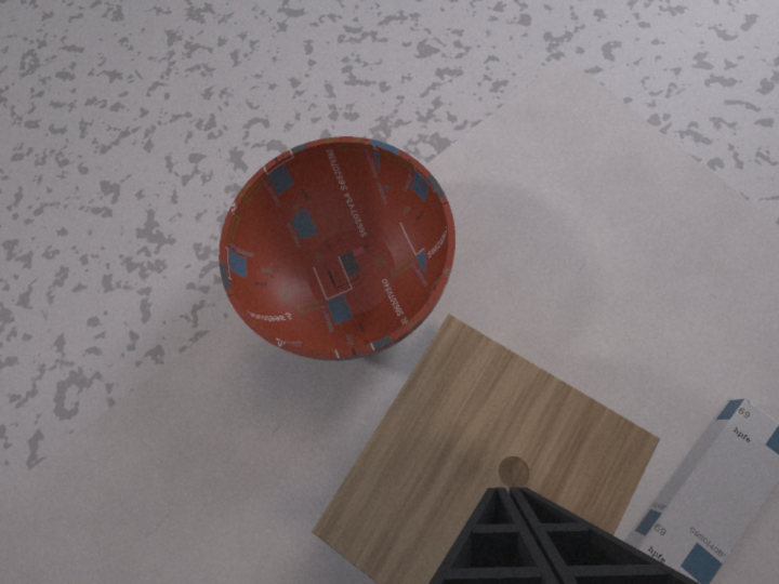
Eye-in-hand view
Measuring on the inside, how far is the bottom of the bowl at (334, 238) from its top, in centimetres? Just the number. 4.7
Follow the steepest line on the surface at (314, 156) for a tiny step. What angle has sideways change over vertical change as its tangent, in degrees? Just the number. 4
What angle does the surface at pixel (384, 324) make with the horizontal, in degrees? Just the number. 43
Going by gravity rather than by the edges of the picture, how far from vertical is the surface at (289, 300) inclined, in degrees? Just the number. 49
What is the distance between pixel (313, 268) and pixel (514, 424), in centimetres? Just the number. 14.7
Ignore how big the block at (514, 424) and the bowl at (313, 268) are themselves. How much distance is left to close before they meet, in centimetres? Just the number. 0.9
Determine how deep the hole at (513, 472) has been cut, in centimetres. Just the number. 0.3
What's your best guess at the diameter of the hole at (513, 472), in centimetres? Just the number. 1.2
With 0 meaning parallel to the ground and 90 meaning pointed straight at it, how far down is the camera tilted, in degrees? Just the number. 72
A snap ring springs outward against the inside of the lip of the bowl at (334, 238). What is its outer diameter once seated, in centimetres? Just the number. 11.0
